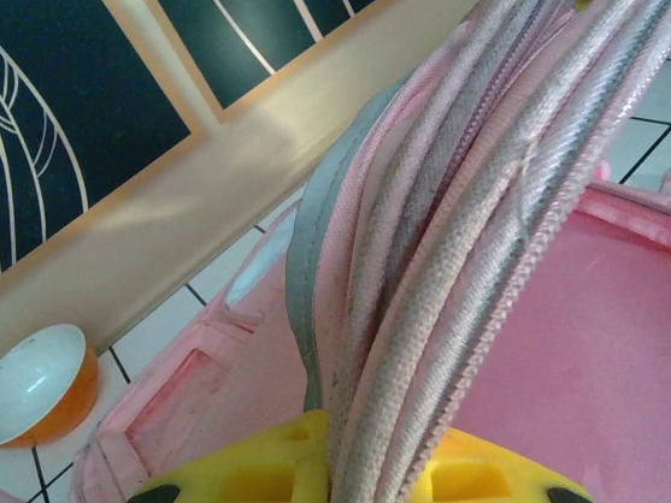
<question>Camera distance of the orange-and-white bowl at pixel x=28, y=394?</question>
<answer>44 cm</answer>
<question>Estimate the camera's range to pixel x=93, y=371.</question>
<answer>43 cm</answer>
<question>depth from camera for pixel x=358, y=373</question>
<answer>7 cm</answer>
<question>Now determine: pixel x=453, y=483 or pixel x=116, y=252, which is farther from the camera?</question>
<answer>Pixel x=116, y=252</answer>
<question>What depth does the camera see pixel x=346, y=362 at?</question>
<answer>7 cm</answer>
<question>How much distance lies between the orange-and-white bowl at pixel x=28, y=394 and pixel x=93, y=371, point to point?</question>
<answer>7 cm</answer>
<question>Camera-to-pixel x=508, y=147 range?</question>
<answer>6 cm</answer>
